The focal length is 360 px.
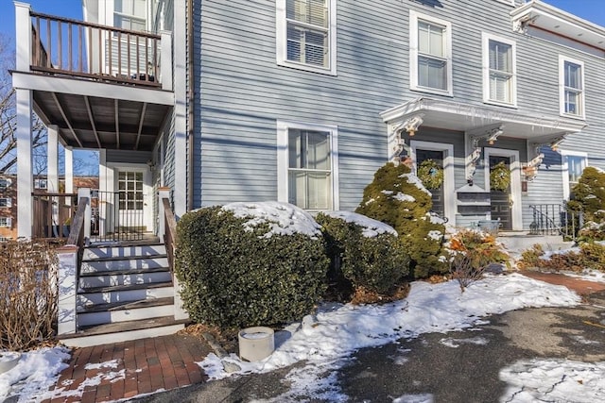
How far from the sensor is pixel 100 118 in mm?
7332

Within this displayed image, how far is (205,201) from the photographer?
629 centimetres

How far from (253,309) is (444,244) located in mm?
4061

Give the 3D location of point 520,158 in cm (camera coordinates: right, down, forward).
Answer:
(600, -120, 1002)

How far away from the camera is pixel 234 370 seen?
3375 millimetres

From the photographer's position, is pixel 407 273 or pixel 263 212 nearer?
pixel 263 212

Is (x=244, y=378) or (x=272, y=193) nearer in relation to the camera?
(x=244, y=378)

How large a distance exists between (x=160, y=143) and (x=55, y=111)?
2063 millimetres

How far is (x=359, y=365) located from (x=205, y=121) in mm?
4695

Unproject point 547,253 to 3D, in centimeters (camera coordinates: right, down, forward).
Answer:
(571, 121, 846)

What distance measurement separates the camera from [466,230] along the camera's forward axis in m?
6.98

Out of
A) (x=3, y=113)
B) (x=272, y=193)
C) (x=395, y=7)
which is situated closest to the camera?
(x=272, y=193)

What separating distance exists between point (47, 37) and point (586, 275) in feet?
35.2

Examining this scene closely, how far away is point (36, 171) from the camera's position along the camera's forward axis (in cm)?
2541

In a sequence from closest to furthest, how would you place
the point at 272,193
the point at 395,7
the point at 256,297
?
the point at 256,297 → the point at 272,193 → the point at 395,7

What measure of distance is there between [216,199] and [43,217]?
2.88 metres

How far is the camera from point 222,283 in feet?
13.1

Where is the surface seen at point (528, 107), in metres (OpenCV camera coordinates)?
(6.23, -2.60, 10.01)

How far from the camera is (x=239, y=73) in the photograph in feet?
21.8

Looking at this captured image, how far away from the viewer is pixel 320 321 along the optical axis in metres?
4.49

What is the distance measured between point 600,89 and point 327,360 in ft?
44.5

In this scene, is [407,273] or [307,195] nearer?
[407,273]

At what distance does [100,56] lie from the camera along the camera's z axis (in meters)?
5.96
